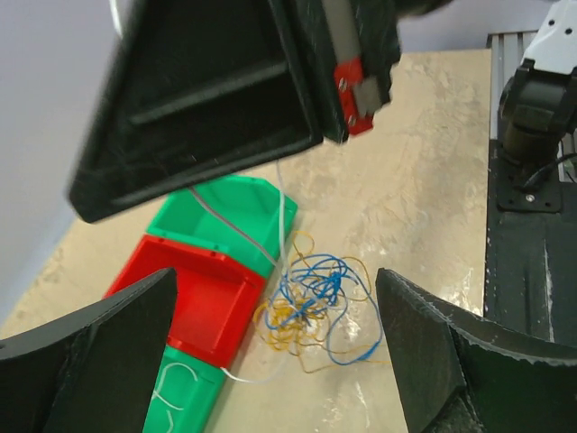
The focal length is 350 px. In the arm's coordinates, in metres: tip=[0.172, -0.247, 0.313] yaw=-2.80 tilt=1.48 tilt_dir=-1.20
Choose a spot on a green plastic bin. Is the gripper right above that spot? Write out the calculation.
Green plastic bin: at (247, 200)
Where the gripper would land: (360, 397)
Gap right in the image ≈ -0.134 m
Gap up in the image ≈ 0.273 m
Image right, in the arm's axes = (cos(yaw), sin(yaw)) = (cos(-2.80), sin(-2.80)) = (-0.942, -0.335)
Image up, in the arm's axes = (-sin(yaw), cos(yaw)) = (0.335, -0.942)
Move = gap right × image right + gap up × image up = -0.134 × (-0.942, -0.335) + 0.273 × (0.335, -0.942) = (0.218, -0.212) m
New position = tip + move = (0.172, -0.247) + (0.218, -0.212) = (0.390, -0.459) m
Distance to move = √(0.218² + (-0.212)²) = 0.304 m
Lined up (within 0.02 m)? 0.304 ≥ 0.02, so no
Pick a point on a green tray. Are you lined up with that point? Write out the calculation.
Green tray: at (195, 396)
Where the gripper would land: (360, 397)
Gap right in the image ≈ -0.175 m
Gap up in the image ≈ 0.003 m
Image right, in the arm's axes = (cos(yaw), sin(yaw)) = (cos(-2.80), sin(-2.80)) = (-0.942, -0.335)
Image up, in the arm's axes = (-sin(yaw), cos(yaw)) = (0.335, -0.942)
Move = gap right × image right + gap up × image up = -0.175 × (-0.942, -0.335) + 0.003 × (0.335, -0.942) = (0.166, 0.056) m
New position = tip + move = (0.172, -0.247) + (0.166, 0.056) = (0.338, -0.191) m
Distance to move = √(0.166² + 0.056²) = 0.175 m
Lined up (within 0.02 m)? 0.175 ≥ 0.02, so no
